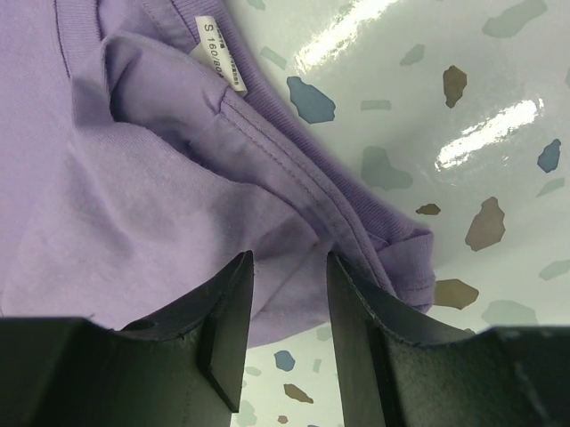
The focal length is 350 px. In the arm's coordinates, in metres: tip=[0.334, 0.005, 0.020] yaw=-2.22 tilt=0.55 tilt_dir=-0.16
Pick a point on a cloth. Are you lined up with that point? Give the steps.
Cloth: pixel (145, 173)
Going straight down, the gripper lands at: (290, 258)
Gap right in the picture ≈ -0.051 m
Gap up in the picture ≈ 0.039 m
Picture right, in the arm's axes = (cos(yaw), sin(yaw)) = (cos(-2.22), sin(-2.22)) = (-0.605, -0.797)
Picture up, in the arm's axes = (-sin(yaw), cos(yaw)) = (0.797, -0.605)
Move = gap right × picture right + gap up × picture up = -0.051 × (-0.605, -0.797) + 0.039 × (0.797, -0.605) = (0.062, 0.017) m
Goal = tip + move = (0.334, 0.005) + (0.062, 0.017) = (0.396, 0.022) m
Length of the move = √(0.062² + 0.017²) = 0.064 m
Lined up (within 0.02 m)? 0.064 ≥ 0.02, so no
